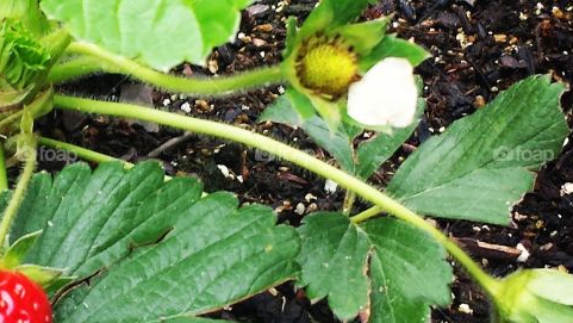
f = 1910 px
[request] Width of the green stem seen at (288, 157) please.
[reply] approx. 0.3cm
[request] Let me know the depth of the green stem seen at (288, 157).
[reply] approx. 38.9cm
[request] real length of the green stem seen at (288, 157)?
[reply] approx. 9.8cm
